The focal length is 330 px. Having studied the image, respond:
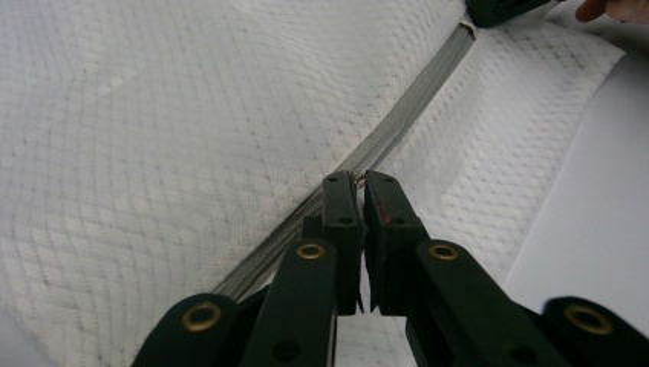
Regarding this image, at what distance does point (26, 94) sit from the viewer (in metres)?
0.165

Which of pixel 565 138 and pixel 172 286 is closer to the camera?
pixel 172 286

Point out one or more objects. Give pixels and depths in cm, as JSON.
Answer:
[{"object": "zipper", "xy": [414, 107], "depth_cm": 17.7}]

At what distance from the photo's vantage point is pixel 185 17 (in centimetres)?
17.5

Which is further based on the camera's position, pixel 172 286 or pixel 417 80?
pixel 417 80

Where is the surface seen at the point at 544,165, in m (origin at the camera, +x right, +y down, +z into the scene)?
(0.117, -0.010, 0.176)

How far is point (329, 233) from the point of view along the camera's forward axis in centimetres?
7.8

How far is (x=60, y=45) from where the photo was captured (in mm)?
177

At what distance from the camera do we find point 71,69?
17.2cm

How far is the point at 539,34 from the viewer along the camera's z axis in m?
0.205

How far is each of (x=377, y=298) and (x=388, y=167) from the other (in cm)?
8.3

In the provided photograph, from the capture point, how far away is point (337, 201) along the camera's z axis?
3.51 inches

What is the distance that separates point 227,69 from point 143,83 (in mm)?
43

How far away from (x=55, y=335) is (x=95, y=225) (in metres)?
0.038

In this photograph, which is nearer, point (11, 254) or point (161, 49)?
point (11, 254)

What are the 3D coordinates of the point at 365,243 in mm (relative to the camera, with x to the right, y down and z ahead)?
(11, 17, 94)

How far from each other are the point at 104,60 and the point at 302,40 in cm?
10.5

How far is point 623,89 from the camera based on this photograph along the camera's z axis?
7.99 inches
